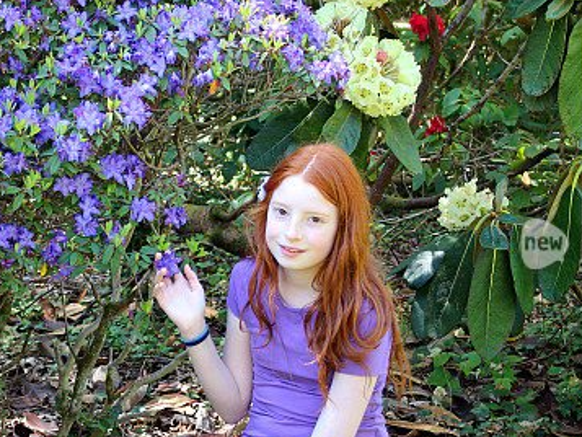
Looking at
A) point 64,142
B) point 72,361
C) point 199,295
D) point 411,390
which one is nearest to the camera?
point 64,142

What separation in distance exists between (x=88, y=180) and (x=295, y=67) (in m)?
0.48

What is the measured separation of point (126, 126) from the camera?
2166 mm

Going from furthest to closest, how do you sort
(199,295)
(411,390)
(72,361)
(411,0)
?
(411,390) → (411,0) → (72,361) → (199,295)

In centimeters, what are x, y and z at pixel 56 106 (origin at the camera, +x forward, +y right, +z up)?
(213, -40, 19)

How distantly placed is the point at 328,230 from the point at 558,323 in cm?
262

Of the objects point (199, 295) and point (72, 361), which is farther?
point (72, 361)

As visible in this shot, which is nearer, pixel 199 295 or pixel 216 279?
pixel 199 295

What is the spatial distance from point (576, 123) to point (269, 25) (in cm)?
91

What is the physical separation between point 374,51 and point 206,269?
208 cm

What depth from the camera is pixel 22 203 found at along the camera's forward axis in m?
2.09

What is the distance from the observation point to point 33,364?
4251mm

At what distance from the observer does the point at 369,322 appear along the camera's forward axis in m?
2.42

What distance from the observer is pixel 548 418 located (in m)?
4.45

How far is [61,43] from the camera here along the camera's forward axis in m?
2.27

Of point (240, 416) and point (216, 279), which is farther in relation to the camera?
point (216, 279)

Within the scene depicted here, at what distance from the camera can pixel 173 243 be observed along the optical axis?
7.99ft

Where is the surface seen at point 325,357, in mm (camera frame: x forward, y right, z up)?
(2376, 64, -260)

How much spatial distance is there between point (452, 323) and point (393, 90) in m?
0.82

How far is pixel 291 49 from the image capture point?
2400 mm

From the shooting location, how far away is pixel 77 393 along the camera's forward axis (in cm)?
291

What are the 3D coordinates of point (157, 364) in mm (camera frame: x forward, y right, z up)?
(4345, -459, -501)

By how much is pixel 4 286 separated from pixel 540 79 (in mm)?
1334
